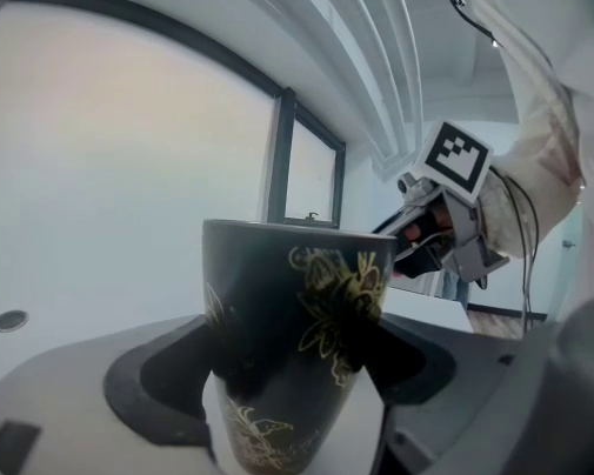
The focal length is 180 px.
Compared with pixel 281,335, pixel 164,263 is farther from the lens by 555 millimetres.
The camera sees pixel 376,80 at a depth of 980 millimetres.
The estimated depth of pixel 220,75 from the camera is 658 millimetres.
